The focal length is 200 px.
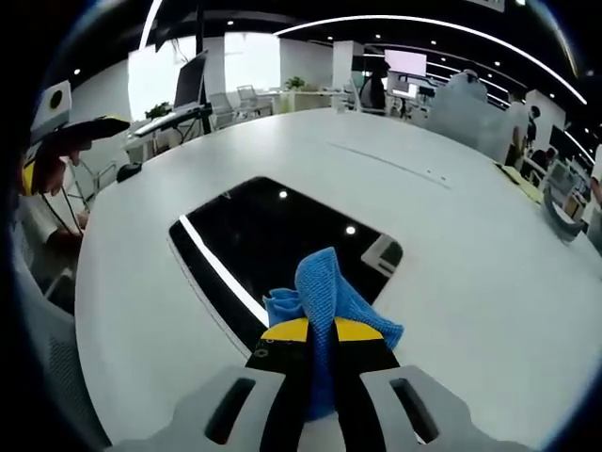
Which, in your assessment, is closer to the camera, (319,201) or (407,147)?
(319,201)

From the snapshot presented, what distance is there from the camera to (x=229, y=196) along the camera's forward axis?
0.252 metres

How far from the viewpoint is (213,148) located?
1.462 feet

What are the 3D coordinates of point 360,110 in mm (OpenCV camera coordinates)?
(517, -1295, 1813)

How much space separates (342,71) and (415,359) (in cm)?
665.3

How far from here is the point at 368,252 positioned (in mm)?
179

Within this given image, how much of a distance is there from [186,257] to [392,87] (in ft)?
10.355

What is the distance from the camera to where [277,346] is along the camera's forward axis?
75 mm

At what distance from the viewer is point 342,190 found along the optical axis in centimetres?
26.8

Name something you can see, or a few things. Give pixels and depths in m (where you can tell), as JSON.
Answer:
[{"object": "mirror", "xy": [282, 240]}, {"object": "cloth", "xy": [330, 297], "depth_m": 0.115}]

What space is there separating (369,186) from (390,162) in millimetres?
129

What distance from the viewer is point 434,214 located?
0.763ft

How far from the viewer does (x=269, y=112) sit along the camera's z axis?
12.589 feet

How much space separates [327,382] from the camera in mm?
82

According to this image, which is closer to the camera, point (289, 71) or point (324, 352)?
point (324, 352)

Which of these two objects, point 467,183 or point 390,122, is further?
point 390,122

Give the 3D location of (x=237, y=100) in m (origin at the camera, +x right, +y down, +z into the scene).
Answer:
(-1.700, -2.954, 3.545)

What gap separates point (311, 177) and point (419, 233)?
0.176 metres
